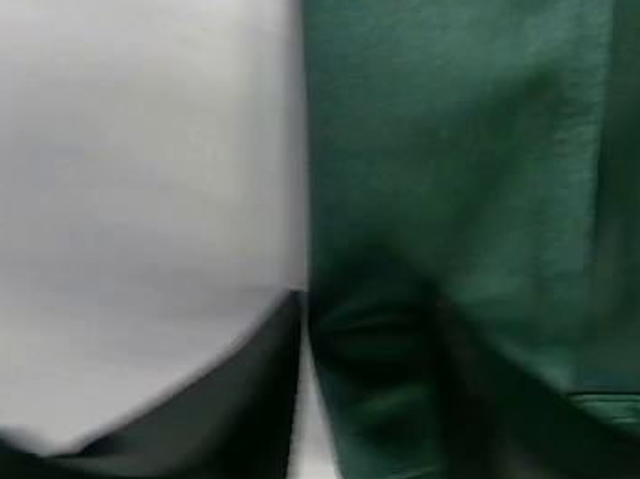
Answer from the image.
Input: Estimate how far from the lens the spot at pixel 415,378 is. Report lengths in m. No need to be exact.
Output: About 0.15 m
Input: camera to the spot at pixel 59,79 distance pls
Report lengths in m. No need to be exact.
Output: About 0.13 m
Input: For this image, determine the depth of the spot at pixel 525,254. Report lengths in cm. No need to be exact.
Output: About 15 cm
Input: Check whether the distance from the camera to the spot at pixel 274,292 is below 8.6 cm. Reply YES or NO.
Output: NO
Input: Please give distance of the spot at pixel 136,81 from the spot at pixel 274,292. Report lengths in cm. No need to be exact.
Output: About 5 cm
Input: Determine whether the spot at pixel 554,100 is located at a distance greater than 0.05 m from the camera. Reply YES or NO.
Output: YES
